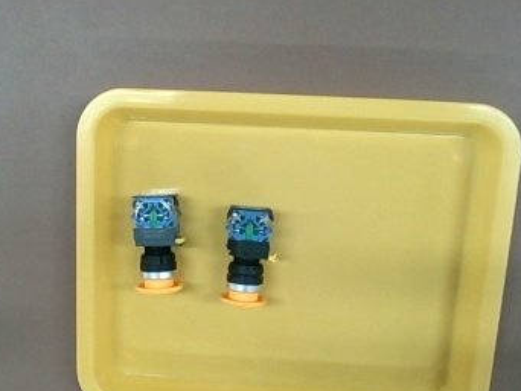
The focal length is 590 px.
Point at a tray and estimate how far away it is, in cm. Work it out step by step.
Position in the image: (389, 193)
Endpoints: (77, 250), (505, 272)
Size in pixels = √((505 - 77)² + (272 - 250)²) = 429 px
Physical size ≈ 33.5 cm
Depth = focal length · physical size / size in pixels = 590 · 33.5 / 429 = 46.1 cm
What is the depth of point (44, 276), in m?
0.502
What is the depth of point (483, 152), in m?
0.451
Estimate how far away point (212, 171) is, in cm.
47.6
